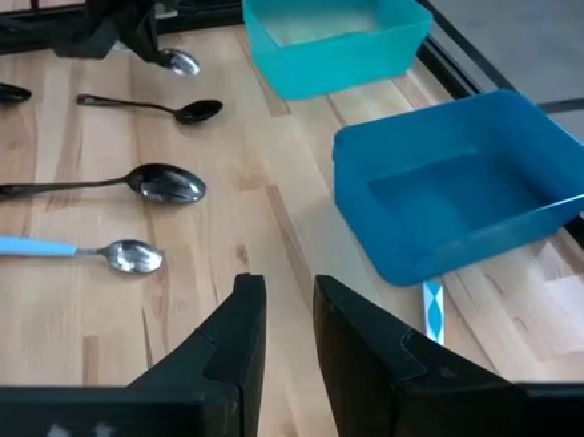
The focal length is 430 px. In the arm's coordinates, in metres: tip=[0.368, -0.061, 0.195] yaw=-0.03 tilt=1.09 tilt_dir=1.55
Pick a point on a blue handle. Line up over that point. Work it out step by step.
Blue handle: at (434, 311)
Going straight down, the gripper lands: below the picture
Offset right in the picture ≈ 0.112 m
Offset up in the picture ≈ 0.099 m
Picture right, in the arm's axes = (cos(yaw), sin(yaw)) = (cos(-0.03), sin(-0.03)) = (1.000, -0.030)
Picture up, in the arm's axes = (-sin(yaw), cos(yaw)) = (0.030, 1.000)
Move = offset right × picture right + offset up × picture up = 0.112 × (1.000, -0.030) + 0.099 × (0.030, 1.000) = (0.115, 0.096) m
Target = tip + move = (0.368, -0.061) + (0.115, 0.096) = (0.483, 0.035) m
Length of the move = √(0.115² + 0.096²) = 0.150 m
Lined up before the move (within 0.02 m)? 0.150 ≥ 0.02, so no
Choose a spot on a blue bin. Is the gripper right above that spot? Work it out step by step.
Blue bin: at (472, 181)
Going straight down, the gripper lands: below the picture
Offset right in the picture ≈ 0.184 m
Offset up in the picture ≈ 0.236 m
Picture right, in the arm's axes = (cos(yaw), sin(yaw)) = (cos(-0.03), sin(-0.03)) = (1.000, -0.030)
Picture up, in the arm's axes = (-sin(yaw), cos(yaw)) = (0.030, 1.000)
Move = offset right × picture right + offset up × picture up = 0.184 × (1.000, -0.030) + 0.236 × (0.030, 1.000) = (0.191, 0.230) m
Target = tip + move = (0.368, -0.061) + (0.191, 0.230) = (0.559, 0.169) m
Length of the move = √(0.191² + 0.230²) = 0.299 m
Lined up (within 0.02 m)? 0.299 ≥ 0.02, so no
